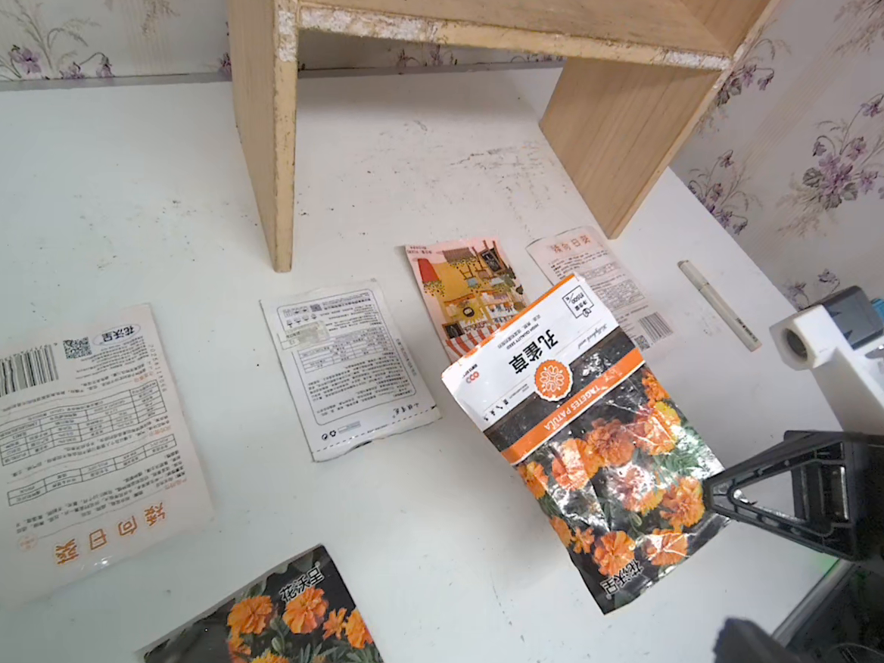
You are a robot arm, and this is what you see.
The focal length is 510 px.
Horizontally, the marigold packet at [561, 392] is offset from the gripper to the right.
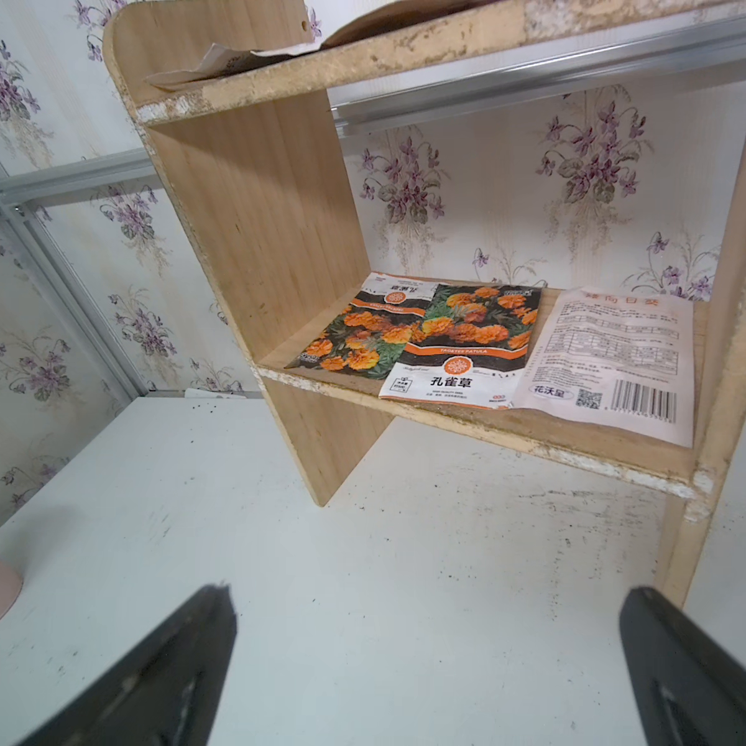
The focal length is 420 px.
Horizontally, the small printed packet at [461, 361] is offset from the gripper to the right.
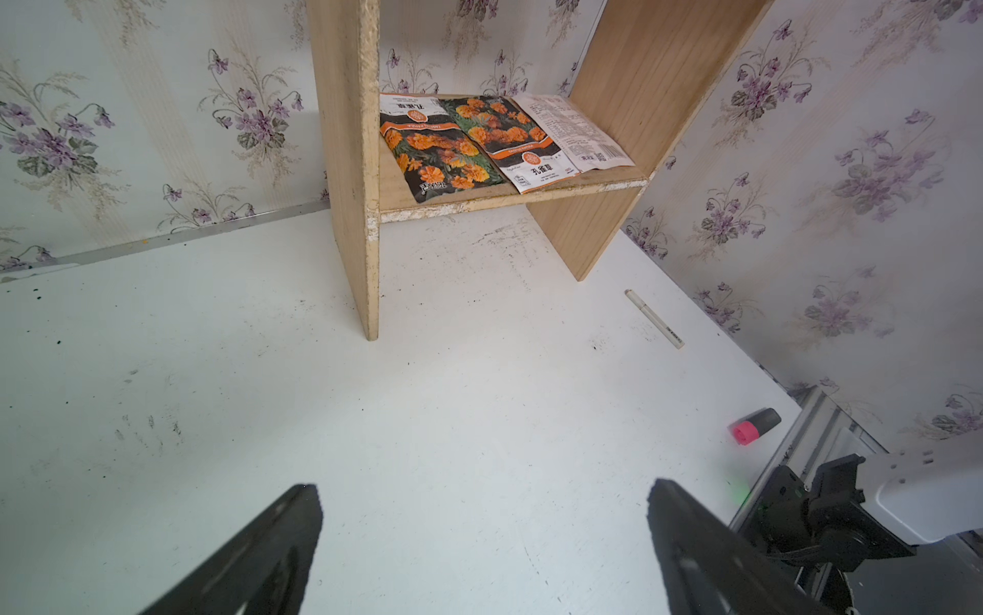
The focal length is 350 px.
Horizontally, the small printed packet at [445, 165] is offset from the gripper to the left.
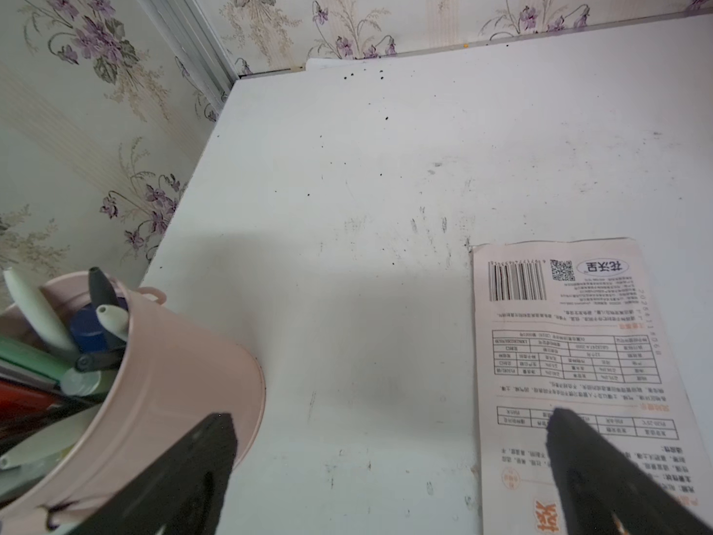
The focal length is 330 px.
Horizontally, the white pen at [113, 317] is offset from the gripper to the left.
